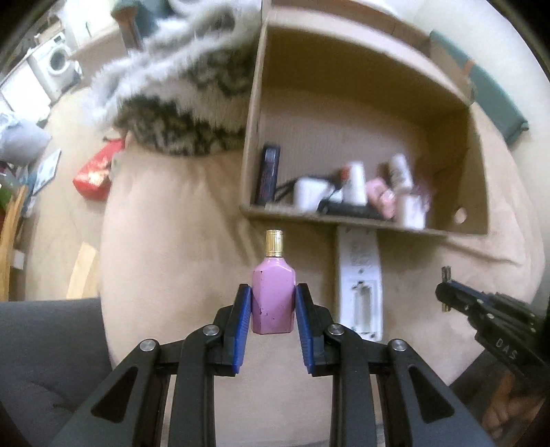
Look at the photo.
Q: The pink bottle seen at [273, 303] — depth?
a: 0.513 m
b: 0.238 m
c: 0.051 m
d: 0.111 m
A: d
Q: Which is closer to where the photo was taken from, the cardboard box seen at [344, 103] or the beige cushion seen at [179, 261]?
a: the cardboard box
b: the beige cushion
A: b
Q: What's the depth to pixel [154, 230]?
a: 0.304 m
b: 0.201 m
c: 0.461 m
d: 0.133 m
A: b
Q: Tell me whether the furry grey-and-white throw seen at [179, 103] is closer to the camera than pixel [349, 121].
a: Yes
b: No
A: a
Q: Report the depth value at pixel [309, 347].
a: 0.115 m
b: 0.045 m
c: 0.028 m
d: 0.072 m
A: d
Q: Report the depth value at pixel [375, 235].
a: 0.208 m
b: 0.137 m
A: a
